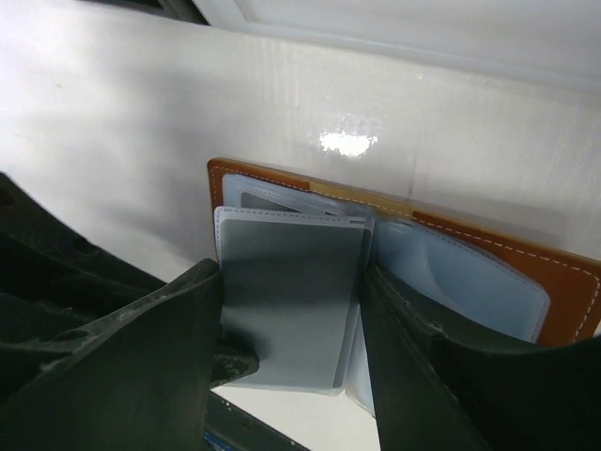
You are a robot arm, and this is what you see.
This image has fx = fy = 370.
<question>How do the surface at (173, 424) and the surface at (34, 335) compare, which is closer to the camera?
a: the surface at (173, 424) b: the surface at (34, 335)</question>
<answer>a: the surface at (173, 424)</answer>
<question>Give me the direct distance from the surface at (173, 424) to the surface at (599, 166).
a: 540 millimetres b: 134 millimetres c: 269 millimetres d: 1085 millimetres</question>
<answer>b: 134 millimetres</answer>
<question>How far off is the surface at (34, 335) from the surface at (464, 49)?
a: 146 millimetres b: 45 millimetres c: 81 millimetres</question>
<answer>a: 146 millimetres</answer>
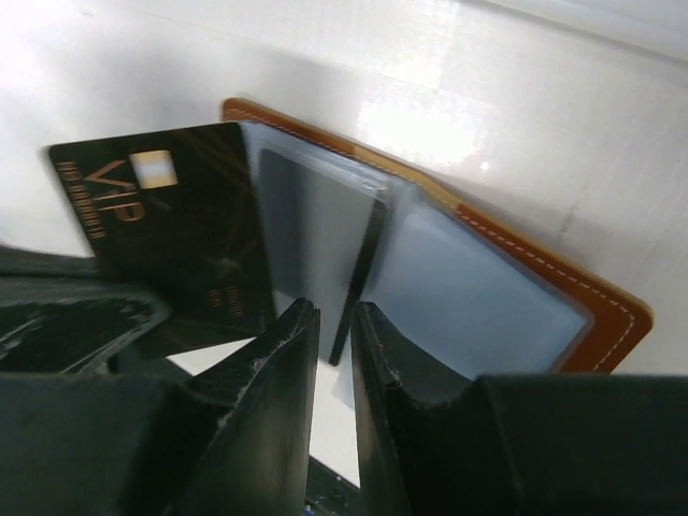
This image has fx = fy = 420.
<question>How do the surface at (516, 196) and the surface at (522, 440) compare, which is closer to the camera?
a: the surface at (516, 196) b: the surface at (522, 440)</question>
<answer>b: the surface at (522, 440)</answer>
<question>Give me the direct distance from the surface at (516, 196) to the surface at (444, 112).
a: 34 millimetres b: 20 millimetres</question>
<answer>a: 34 millimetres</answer>
<question>How far off is the surface at (326, 82) from the surface at (206, 75)?
a: 26 millimetres b: 57 millimetres c: 12 millimetres d: 125 millimetres</question>
<answer>b: 57 millimetres</answer>
